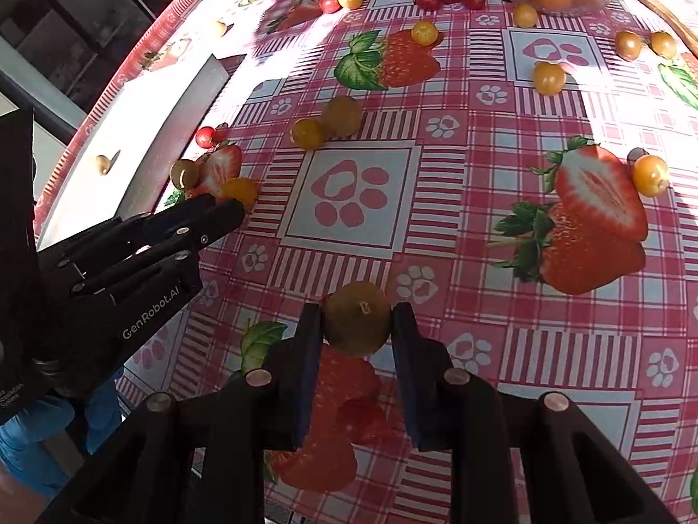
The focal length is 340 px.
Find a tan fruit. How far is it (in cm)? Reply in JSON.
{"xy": [343, 114], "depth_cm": 19.1}
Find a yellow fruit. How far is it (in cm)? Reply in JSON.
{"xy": [307, 132], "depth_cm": 19.9}
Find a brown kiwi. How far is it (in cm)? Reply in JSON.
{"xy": [358, 309], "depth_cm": 11.3}
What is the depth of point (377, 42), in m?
0.243
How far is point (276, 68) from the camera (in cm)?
27.6
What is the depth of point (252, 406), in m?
0.067
